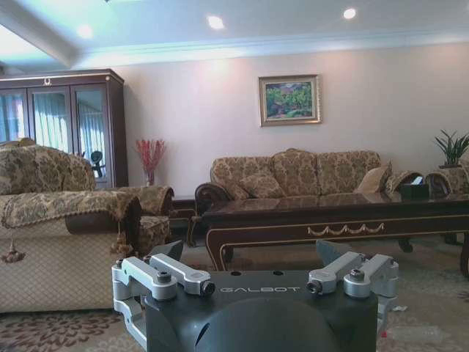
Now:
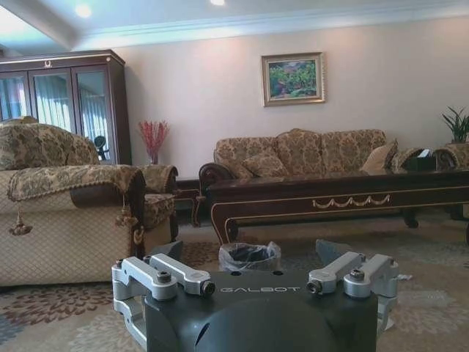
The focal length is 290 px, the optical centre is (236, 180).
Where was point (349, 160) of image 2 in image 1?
[344, 181]
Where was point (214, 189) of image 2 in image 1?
[209, 215]
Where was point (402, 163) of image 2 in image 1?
[396, 186]
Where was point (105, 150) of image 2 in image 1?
[101, 166]
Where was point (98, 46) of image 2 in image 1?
[98, 65]
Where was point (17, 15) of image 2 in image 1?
[20, 35]
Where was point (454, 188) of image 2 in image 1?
[447, 217]
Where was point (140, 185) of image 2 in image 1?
[136, 211]
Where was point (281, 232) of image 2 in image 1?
[277, 255]
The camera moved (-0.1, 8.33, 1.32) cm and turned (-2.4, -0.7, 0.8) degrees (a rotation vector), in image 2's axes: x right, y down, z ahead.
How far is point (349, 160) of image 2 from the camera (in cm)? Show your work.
In image 1: (344, 181)
Lens distortion: small
Without the rotation = (344, 181) rotated by (2.4, 0.7, -0.8) degrees = (348, 167)
Disparity in y = 167 - 160 = 7 px, too small to triangulate
Estimated depth: about 332.6 cm
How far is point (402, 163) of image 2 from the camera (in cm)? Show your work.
In image 1: (396, 186)
Lens distortion: small
Without the rotation = (396, 186) rotated by (2.4, 0.7, -0.8) degrees = (401, 172)
Disparity in y = 172 - 163 = 9 px, too small to triangulate
Estimated depth: about 270.7 cm
